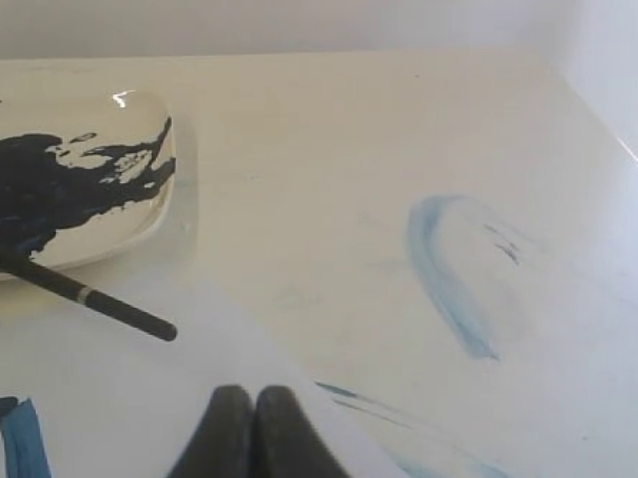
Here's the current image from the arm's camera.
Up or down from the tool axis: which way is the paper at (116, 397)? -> down
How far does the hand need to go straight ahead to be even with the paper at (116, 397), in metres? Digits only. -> 0.181
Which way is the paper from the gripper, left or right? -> left
